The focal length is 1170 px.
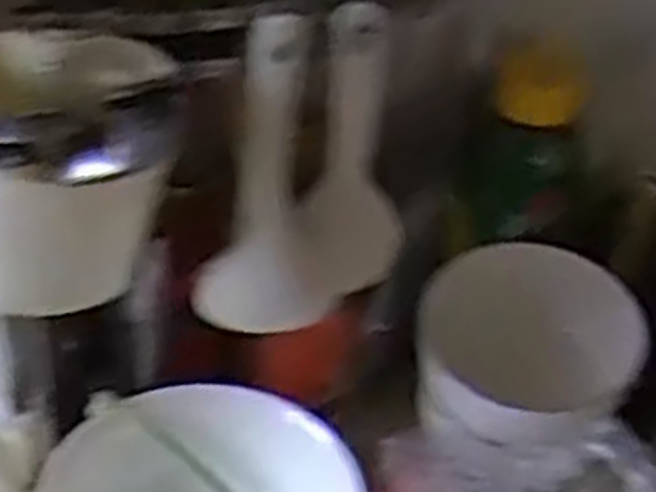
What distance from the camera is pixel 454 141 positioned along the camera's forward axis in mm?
754

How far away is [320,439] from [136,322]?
12.9 centimetres

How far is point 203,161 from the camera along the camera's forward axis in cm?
71.6

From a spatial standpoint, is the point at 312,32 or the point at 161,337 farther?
the point at 161,337

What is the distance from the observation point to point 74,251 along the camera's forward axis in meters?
0.58

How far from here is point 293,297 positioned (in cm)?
61.9

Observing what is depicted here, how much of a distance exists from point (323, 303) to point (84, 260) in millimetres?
131

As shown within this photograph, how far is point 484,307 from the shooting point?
0.74 meters

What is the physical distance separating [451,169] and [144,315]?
0.22 m

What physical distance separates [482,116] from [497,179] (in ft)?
0.14

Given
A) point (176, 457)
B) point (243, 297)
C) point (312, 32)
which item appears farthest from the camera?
point (176, 457)

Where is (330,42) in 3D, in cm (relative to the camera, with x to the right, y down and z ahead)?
(0.1, -9.7, 56.1)

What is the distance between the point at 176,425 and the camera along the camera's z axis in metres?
0.71

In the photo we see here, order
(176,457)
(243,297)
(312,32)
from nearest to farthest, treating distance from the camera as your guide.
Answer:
(312,32), (243,297), (176,457)

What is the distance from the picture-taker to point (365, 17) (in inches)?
21.99

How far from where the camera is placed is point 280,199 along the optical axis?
0.59 metres

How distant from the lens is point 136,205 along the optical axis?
55.9 centimetres

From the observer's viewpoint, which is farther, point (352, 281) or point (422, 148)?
point (422, 148)

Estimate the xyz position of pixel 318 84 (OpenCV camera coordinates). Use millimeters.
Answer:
(-5, -78, 572)

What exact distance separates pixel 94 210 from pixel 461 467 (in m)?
0.29

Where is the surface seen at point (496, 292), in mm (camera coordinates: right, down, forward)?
(105, 29, 739)

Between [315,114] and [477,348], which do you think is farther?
[477,348]

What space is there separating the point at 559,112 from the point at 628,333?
151 millimetres
